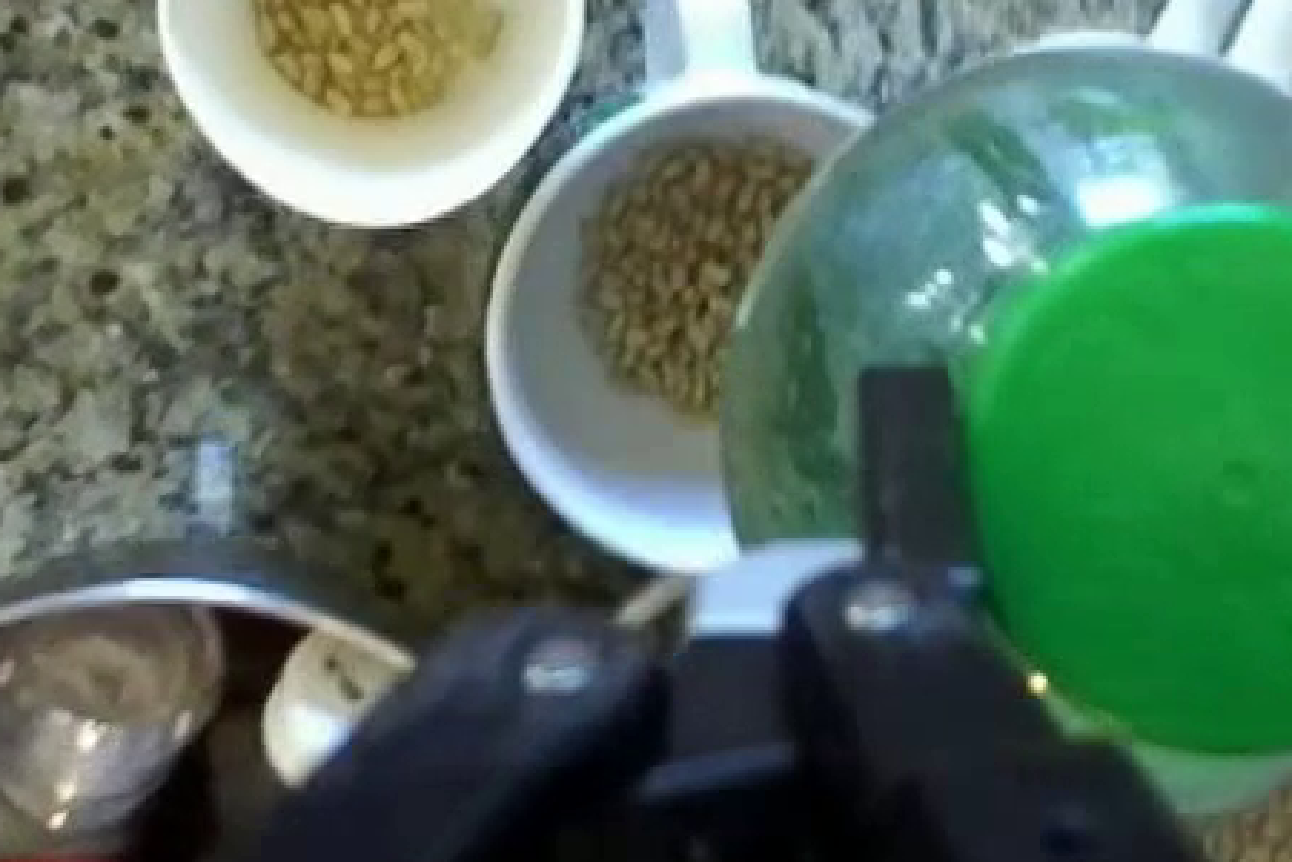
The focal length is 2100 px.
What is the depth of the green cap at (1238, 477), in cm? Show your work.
Physical size: about 4.0 cm
Opposite edges: (1214, 207), (1263, 752)
Size in the image = sqrt((1263 - 1214)^2 + (752 - 207)^2) = 547 px
Depth = focal length * physical size / size in the image = 2100 * 4.0 / 547 = 15.4 cm
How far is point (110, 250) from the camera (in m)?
0.551
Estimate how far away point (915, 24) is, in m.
0.580
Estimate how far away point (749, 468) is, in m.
0.192
